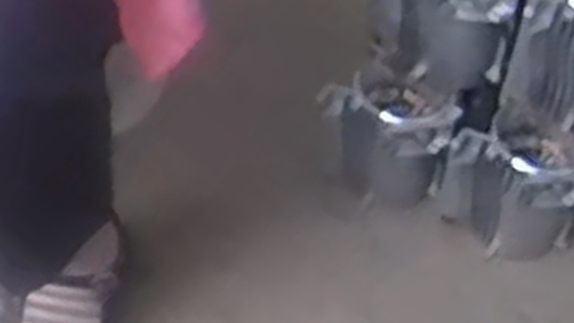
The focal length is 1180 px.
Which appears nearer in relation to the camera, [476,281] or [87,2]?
[87,2]

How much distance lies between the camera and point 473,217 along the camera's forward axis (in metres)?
1.107

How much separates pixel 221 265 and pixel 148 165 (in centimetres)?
12.3

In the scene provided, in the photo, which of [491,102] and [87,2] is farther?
[491,102]

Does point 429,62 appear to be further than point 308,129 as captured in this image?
No

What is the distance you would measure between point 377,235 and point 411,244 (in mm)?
34

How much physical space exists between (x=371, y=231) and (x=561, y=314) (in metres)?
0.193

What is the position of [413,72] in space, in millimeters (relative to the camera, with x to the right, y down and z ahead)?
(120, -84, 1125)

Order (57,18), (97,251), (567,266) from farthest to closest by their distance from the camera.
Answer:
(567,266)
(97,251)
(57,18)

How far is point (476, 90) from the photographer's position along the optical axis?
1104 mm

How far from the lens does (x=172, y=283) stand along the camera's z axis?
3.602ft

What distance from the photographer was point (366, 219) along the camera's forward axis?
1.129m

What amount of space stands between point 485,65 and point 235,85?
0.872 ft

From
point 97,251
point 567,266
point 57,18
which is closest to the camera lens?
point 57,18

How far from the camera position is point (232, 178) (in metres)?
1.161

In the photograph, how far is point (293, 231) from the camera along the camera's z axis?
3.706 ft

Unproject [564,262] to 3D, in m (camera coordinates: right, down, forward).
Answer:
(0.265, 0.097, 1.125)

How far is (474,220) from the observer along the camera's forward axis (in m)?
1.108

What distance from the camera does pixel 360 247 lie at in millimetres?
1115

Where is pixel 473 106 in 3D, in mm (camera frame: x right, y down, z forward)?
(175, -51, 1113)

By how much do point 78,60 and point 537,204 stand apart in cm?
47.0

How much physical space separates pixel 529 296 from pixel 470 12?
275 mm

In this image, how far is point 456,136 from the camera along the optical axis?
3.535 ft
